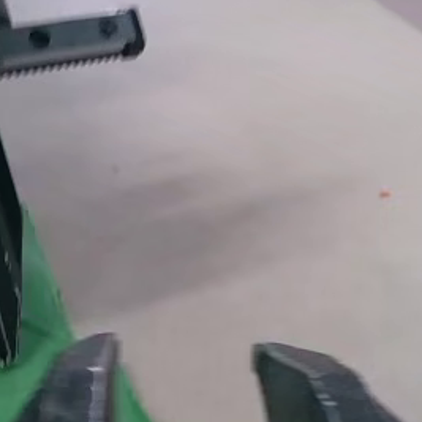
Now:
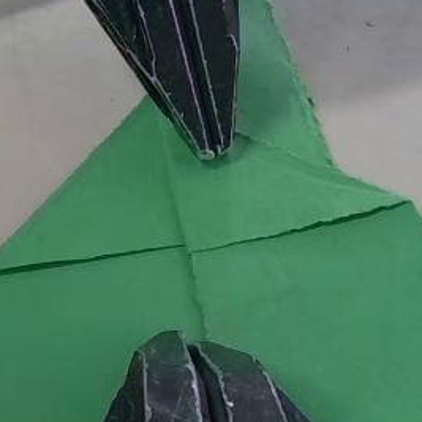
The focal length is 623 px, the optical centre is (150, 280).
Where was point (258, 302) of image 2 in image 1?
out of view
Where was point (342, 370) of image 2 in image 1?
out of view
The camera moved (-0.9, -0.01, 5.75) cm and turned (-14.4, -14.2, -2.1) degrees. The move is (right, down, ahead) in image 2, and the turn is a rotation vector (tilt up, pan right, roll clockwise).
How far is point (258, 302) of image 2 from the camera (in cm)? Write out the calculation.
Match in image 1: out of view, so can't triangulate
Depth ≈ 10.6 cm
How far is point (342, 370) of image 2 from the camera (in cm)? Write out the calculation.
Match in image 1: out of view, so can't triangulate
Depth ≈ 9.8 cm
